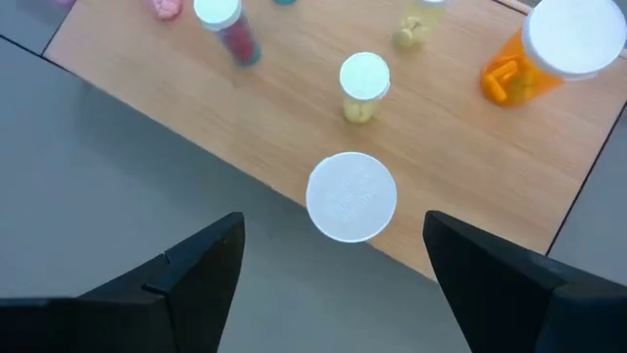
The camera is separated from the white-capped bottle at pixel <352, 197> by 155 mm.
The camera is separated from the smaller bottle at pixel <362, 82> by 166 mm.
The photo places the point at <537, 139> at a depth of 213 mm.
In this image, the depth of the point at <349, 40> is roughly 232 mm.
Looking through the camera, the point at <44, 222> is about 288 mm away.
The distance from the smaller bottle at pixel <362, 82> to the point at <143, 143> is 214 mm.
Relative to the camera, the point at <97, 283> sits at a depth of 278 mm.
